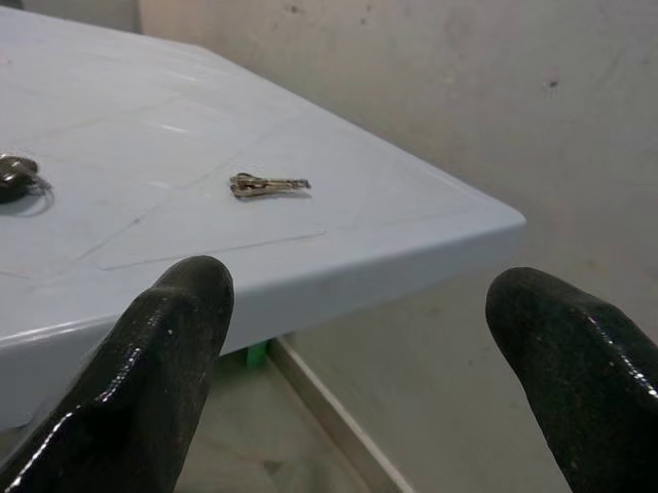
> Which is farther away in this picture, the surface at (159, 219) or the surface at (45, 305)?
the surface at (159, 219)
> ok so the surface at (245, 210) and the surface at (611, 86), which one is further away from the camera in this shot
the surface at (611, 86)
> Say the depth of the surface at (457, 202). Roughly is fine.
0.39m
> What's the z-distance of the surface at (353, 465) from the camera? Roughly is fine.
0.91m
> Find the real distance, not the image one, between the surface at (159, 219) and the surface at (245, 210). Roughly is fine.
0.05m
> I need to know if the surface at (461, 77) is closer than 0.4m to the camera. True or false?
false
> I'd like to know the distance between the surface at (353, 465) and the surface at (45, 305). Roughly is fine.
0.89m
